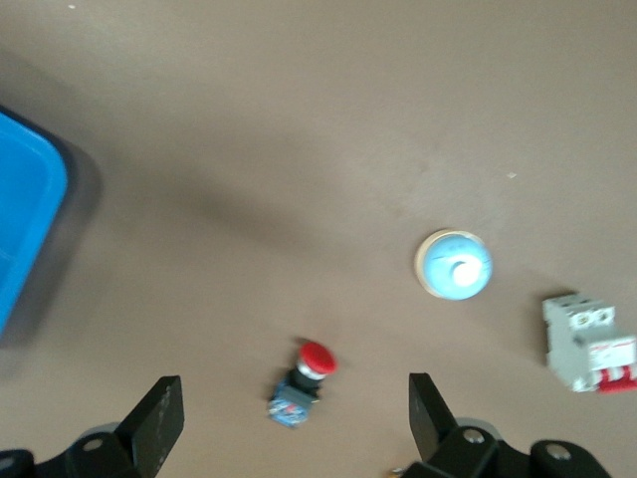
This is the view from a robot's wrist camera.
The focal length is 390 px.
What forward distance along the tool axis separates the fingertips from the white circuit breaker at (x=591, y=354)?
around 144 mm
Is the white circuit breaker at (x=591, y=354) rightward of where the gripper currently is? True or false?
true
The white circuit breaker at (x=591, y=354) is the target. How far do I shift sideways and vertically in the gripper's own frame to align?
236 mm to the right / 51 mm down
